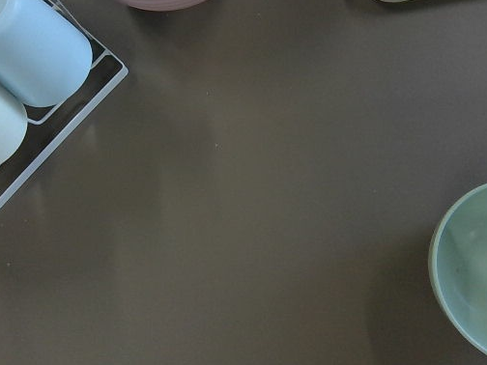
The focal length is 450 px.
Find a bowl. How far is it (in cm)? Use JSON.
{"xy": [482, 269], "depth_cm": 36.9}
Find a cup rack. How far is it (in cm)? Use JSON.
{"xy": [58, 139], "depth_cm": 43.4}
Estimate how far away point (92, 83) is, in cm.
44.0
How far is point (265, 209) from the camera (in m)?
0.402
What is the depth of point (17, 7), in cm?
29.2
